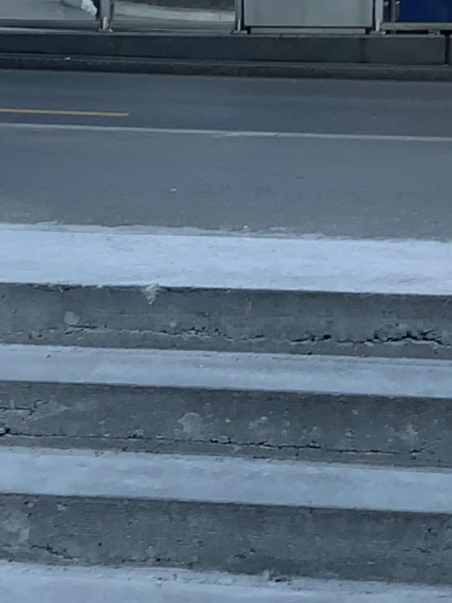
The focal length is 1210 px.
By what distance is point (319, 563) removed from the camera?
2.51 m

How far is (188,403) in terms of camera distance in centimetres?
286

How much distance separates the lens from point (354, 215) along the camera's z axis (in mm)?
3727

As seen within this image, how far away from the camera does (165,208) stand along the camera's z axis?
381cm

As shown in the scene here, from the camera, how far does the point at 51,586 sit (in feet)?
8.12

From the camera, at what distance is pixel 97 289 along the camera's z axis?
10.3 feet

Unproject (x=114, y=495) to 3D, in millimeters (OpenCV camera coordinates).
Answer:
(-242, 421, 2653)

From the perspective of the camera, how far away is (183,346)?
299 centimetres

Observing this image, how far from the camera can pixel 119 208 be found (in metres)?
3.82

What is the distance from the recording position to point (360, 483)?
2.57m
